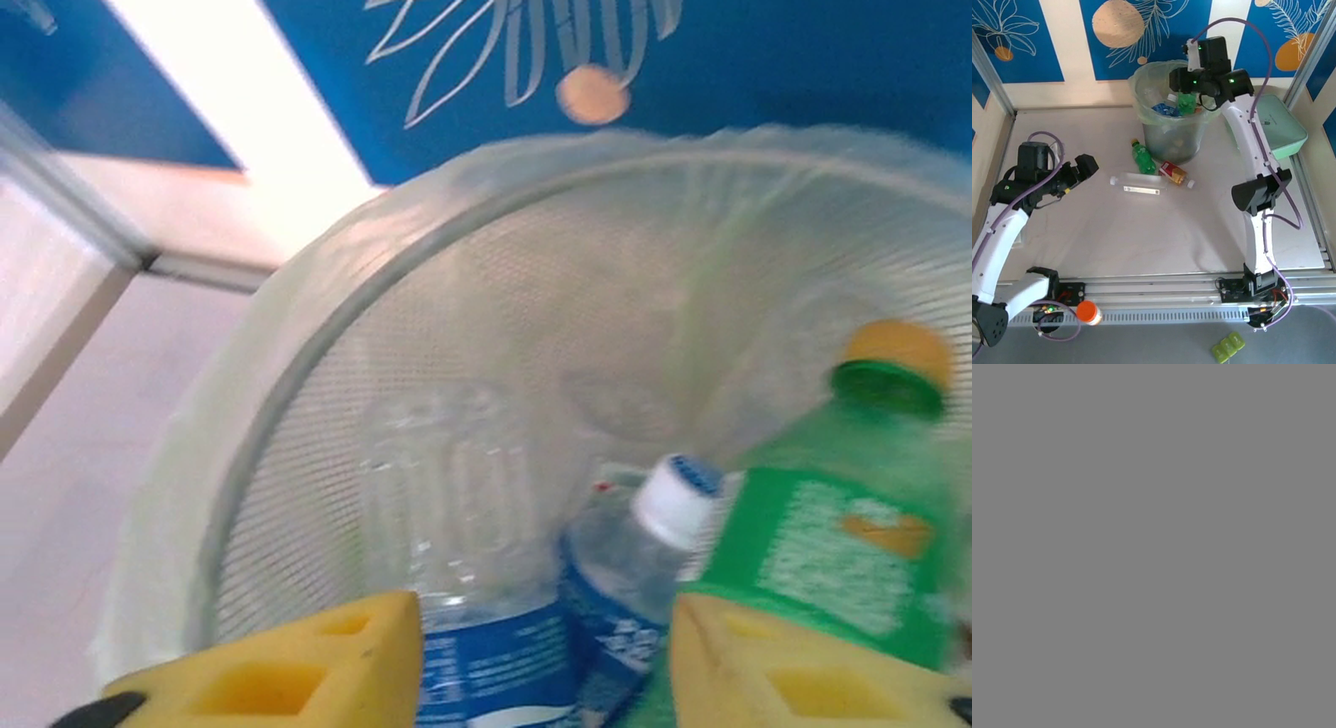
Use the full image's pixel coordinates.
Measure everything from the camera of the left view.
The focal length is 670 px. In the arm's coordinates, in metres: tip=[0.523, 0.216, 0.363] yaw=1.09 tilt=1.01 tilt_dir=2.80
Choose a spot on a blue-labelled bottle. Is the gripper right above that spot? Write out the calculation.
Blue-labelled bottle: pixel (509, 693)
Spot straight below the gripper: (638, 707)
Offset right in the picture: about -0.033 m
Offset up in the picture: about 0.001 m
Picture right, in the arm's axes = (cos(yaw), sin(yaw)) = (cos(1.09), sin(1.09)) = (0.462, 0.887)
Picture up, in the arm's axes = (-sin(yaw), cos(yaw)) = (-0.887, 0.462)
Move = offset right * picture right + offset up * picture up = -0.033 * (0.462, 0.887) + 0.001 * (-0.887, 0.462) = (-0.016, -0.029) m
New position = tip + move = (0.523, 0.216) + (-0.016, -0.029) = (0.507, 0.187) m
Length of the move = sqrt((-0.016)^2 + (-0.029)^2) = 0.033 m
Lined up (within 0.02 m)? 0.033 >= 0.02, so no
